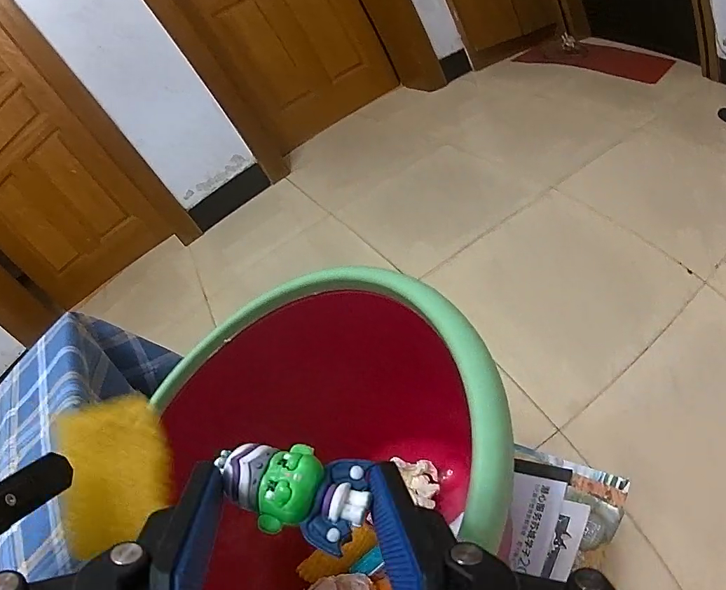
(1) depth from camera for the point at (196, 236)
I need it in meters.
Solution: 1.693 meters.
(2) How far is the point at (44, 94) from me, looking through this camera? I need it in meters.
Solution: 1.248 meters.
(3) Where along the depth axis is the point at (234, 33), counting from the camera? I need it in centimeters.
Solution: 154.7 centimeters.
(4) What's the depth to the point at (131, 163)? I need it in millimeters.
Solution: 1424 millimeters.
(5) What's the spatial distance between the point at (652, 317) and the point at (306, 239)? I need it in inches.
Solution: 39.4 inches.
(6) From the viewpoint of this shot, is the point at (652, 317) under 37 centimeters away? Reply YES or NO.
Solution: NO.
